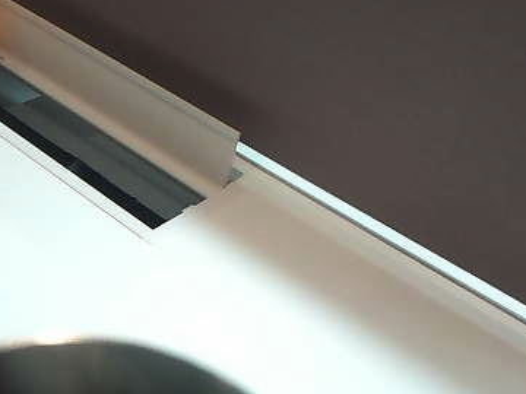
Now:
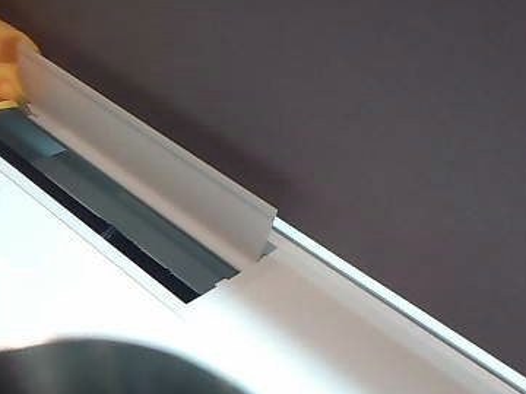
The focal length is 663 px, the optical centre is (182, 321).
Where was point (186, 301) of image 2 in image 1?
[153, 227]
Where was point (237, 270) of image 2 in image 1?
[203, 197]
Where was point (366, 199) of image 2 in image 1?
[325, 115]
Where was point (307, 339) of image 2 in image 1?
[273, 258]
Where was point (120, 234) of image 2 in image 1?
[87, 166]
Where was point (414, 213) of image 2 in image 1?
[371, 125]
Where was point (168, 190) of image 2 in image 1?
[135, 123]
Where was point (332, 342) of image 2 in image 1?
[297, 260]
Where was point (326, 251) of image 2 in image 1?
[292, 175]
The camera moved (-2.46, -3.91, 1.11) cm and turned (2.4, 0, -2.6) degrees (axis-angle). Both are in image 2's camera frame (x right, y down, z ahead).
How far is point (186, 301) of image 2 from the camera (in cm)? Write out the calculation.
Match in image 1: (153, 227)
Lens distortion: small
With the camera's turn undone = (153, 227) rotated by (-2.4, 0, 2.6) degrees = (157, 254)
Shift in y = 254 - 301 = -47 px
Pixels from centre = 254 - 321 = -67 px
Depth = (focal length * move down - pixels from centre * move ahead) / shift = (663 * (-3.91) - (-67) * 1.11) / (-47) = (-2592.33 - (-74.37)) / (-47) = -2517.96 / (-47) = 53.6 cm
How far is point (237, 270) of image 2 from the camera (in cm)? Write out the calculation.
Match in image 1: (203, 197)
Lens distortion: small
With the camera's turn undone = (203, 197) rotated by (-2.4, 0, 2.6) degrees = (208, 227)
Shift in y = 227 - 270 = -43 px
Pixels from centre = 227 - 321 = -94 px
Depth = (focal length * move down - pixels from centre * move ahead) / shift = (663 * (-3.91) - (-94) * 1.11) / (-43) = (-2592.33 - (-104.34)) / (-43) = -2487.99 / (-43) = 57.9 cm
